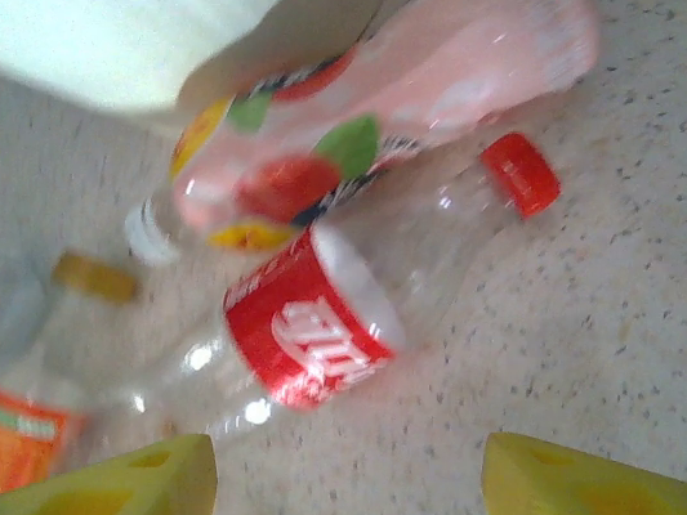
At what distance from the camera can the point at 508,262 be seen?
0.212 metres

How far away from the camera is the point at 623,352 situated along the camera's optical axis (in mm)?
191

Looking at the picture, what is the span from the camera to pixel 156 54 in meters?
0.194

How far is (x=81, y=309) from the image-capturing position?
30.0 centimetres

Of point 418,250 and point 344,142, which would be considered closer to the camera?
point 344,142

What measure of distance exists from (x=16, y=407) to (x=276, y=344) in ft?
0.485

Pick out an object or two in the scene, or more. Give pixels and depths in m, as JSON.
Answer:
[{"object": "bin wall", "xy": [94, 22], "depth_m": 0.171}, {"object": "pink bottle", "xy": [442, 74], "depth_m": 0.174}]

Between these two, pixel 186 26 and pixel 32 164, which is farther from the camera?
pixel 32 164

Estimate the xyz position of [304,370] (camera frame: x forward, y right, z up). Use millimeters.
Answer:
(180, -14, -40)

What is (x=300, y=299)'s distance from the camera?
0.176 meters

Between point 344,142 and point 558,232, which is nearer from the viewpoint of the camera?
point 344,142

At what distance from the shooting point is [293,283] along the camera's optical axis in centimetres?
17.9

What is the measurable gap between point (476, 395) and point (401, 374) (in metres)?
0.033

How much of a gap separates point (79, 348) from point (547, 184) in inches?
10.67

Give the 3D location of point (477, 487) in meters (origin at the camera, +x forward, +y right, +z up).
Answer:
(0.203, 0.055, -0.094)

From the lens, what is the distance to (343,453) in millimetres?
227

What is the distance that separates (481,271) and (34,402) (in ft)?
0.713

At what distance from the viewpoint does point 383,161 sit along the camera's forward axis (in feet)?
0.636
